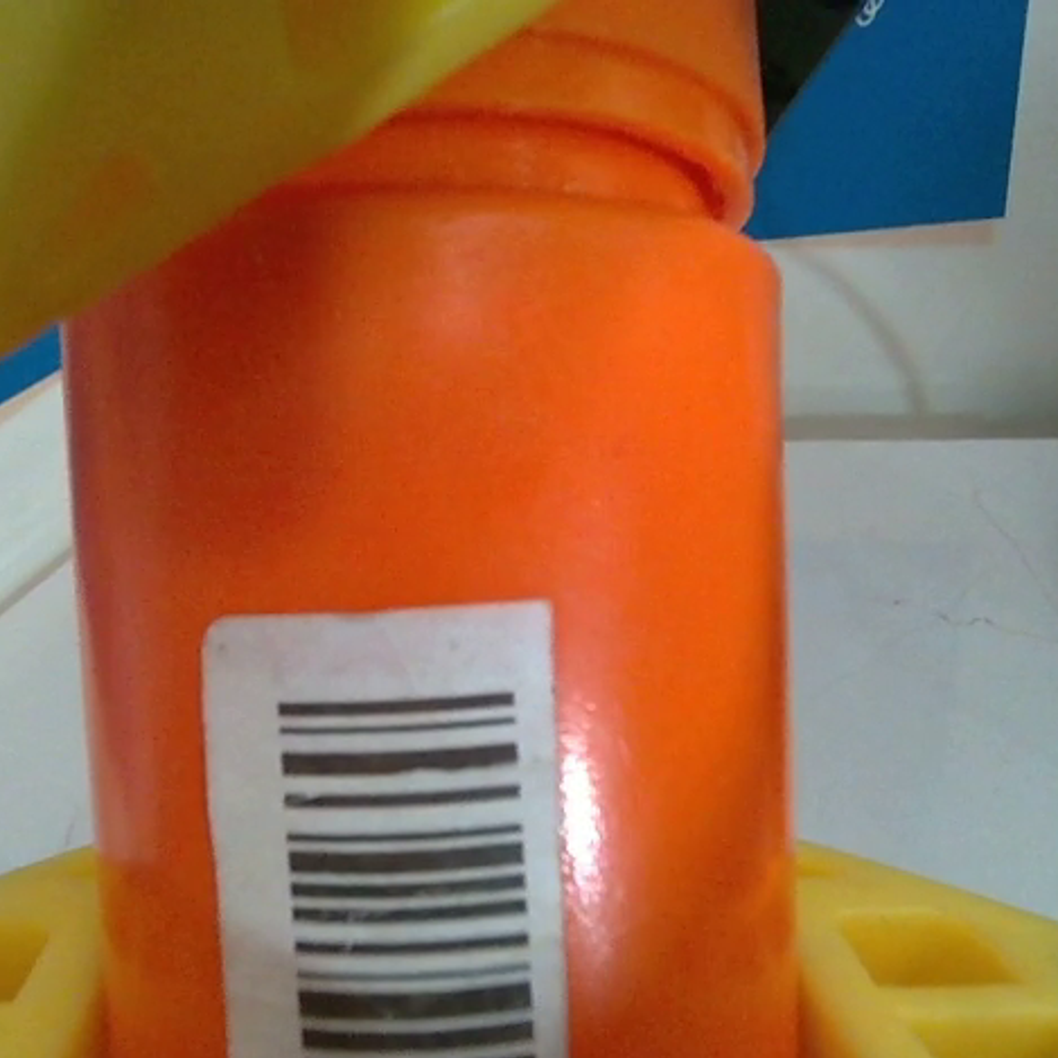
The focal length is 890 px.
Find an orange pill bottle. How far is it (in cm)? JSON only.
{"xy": [443, 565], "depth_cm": 5.1}
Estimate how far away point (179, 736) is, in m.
0.054
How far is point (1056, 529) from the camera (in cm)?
48.0
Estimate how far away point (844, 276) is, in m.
0.605
